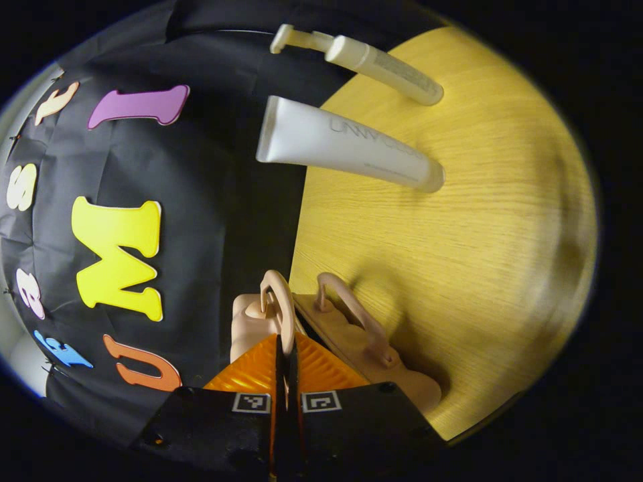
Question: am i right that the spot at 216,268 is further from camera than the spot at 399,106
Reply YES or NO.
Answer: YES

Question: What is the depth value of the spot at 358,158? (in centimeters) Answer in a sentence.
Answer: Its depth is about 12 centimetres.

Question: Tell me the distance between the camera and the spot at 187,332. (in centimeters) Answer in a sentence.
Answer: The camera is 41 centimetres from the spot at 187,332.

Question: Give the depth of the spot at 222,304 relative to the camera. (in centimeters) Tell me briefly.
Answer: Roughly 44 centimetres.

